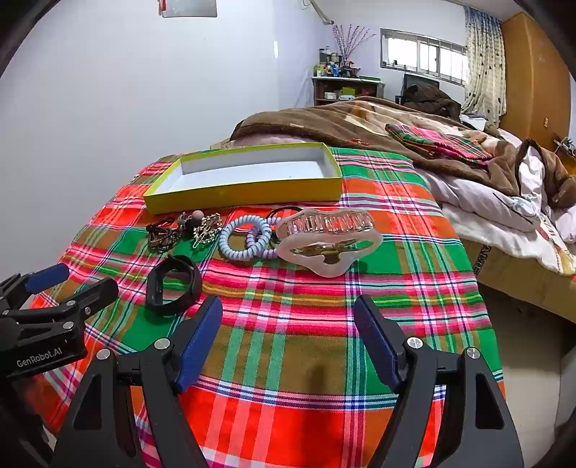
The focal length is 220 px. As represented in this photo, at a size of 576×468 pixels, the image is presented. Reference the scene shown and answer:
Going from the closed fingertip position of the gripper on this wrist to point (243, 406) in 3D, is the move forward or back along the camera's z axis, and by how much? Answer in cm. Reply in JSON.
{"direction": "back", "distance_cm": 1.8}

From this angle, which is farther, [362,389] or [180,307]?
[180,307]

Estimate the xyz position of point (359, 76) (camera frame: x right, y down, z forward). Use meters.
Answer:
(0.829, -1.880, 1.902)

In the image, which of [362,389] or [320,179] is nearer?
[362,389]

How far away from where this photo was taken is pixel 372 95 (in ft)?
6.03

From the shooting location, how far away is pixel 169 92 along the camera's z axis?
82.4 cm

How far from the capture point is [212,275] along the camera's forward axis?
194mm

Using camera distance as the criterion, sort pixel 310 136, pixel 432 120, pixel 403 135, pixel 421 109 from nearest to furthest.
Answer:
pixel 310 136 → pixel 403 135 → pixel 432 120 → pixel 421 109

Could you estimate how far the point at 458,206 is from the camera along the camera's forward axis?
42.8 cm

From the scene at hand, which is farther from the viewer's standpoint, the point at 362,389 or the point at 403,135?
the point at 403,135

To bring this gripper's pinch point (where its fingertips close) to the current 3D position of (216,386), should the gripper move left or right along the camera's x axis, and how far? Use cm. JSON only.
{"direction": "left", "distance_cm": 4.8}

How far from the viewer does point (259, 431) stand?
98 millimetres

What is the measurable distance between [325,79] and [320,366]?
8.383 ft

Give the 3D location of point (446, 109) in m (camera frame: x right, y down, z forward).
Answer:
(1.606, -1.324, 1.478)

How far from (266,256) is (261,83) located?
5.487ft

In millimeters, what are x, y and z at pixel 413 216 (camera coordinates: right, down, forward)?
(159, -32, 244)

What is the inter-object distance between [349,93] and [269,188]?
2.40m

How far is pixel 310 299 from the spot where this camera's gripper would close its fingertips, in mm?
50

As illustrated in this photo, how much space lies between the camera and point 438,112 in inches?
59.73

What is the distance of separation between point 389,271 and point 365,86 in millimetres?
2466

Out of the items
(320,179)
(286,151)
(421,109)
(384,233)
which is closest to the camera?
(384,233)

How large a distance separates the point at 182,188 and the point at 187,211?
8.7cm

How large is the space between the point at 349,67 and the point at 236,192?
252.9 centimetres

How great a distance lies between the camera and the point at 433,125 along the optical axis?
814 mm

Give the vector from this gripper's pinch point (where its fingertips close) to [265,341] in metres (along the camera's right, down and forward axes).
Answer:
(-0.016, 0.035, 0.018)

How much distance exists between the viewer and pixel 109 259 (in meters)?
0.22

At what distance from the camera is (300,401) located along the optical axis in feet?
0.37
